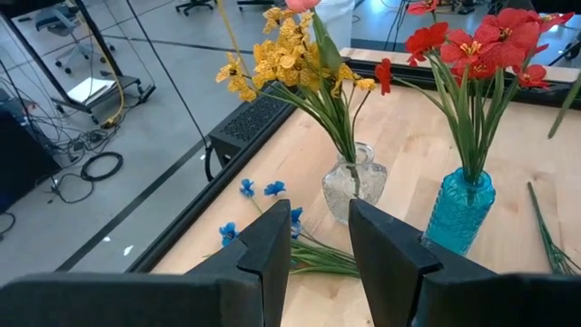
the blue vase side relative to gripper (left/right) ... right
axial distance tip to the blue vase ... 183 millimeters
